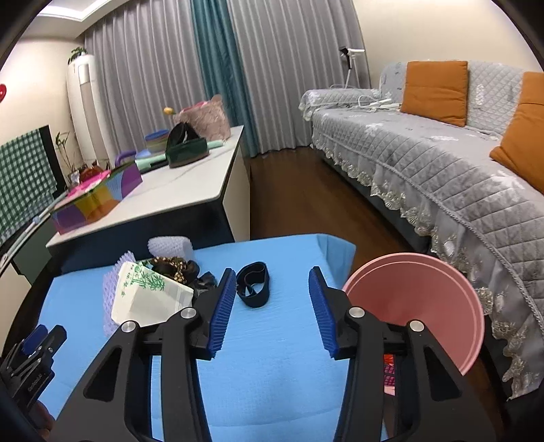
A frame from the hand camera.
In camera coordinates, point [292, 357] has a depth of 7 inches.
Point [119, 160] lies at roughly 28 inches from the camera.
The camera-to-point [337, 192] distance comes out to 45 inches.
